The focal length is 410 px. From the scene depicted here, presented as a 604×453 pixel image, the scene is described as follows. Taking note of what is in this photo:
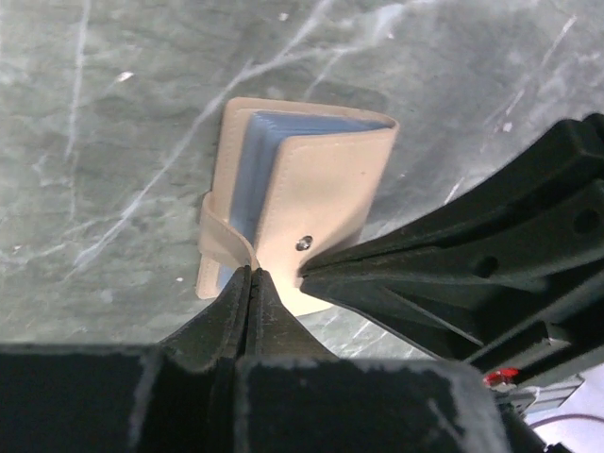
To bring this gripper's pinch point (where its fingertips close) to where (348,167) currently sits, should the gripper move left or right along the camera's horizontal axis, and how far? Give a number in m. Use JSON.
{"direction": "right", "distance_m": 0.037}

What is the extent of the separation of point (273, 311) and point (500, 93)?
0.201 metres

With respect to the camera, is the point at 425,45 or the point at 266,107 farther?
the point at 425,45

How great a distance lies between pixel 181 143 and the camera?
16.0 centimetres

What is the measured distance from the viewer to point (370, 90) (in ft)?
0.622

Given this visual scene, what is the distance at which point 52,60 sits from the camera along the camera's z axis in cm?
12.4

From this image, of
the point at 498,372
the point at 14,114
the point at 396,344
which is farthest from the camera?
the point at 396,344

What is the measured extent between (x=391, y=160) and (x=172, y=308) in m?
0.139

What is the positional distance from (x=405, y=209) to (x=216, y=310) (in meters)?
0.174

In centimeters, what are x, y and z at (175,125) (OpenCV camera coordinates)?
(-4.9, -3.9, 15.5)

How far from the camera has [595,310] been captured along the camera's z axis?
0.147 metres

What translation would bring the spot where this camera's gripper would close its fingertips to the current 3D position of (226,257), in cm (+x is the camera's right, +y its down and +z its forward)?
(-1.3, -0.6, 1.6)

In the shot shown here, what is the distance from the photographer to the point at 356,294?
18.4 cm

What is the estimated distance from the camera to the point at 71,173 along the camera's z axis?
145 mm

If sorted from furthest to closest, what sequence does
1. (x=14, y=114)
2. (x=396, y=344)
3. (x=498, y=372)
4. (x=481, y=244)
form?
(x=396, y=344), (x=498, y=372), (x=481, y=244), (x=14, y=114)

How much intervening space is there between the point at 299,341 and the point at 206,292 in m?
0.132

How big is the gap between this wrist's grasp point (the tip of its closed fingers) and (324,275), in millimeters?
44

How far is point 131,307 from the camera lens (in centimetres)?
19.3

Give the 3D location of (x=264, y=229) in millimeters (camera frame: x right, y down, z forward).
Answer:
(-15, 1, 164)

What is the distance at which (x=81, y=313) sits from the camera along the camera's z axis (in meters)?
0.181

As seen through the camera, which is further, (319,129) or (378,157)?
(378,157)

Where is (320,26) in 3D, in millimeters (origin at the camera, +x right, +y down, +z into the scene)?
(7, -79, 161)

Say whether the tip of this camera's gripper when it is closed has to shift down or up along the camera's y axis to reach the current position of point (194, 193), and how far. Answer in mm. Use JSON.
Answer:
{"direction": "up", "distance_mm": 33}

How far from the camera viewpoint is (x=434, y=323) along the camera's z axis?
190 millimetres

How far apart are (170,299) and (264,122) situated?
104 millimetres

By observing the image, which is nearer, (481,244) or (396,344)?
(481,244)
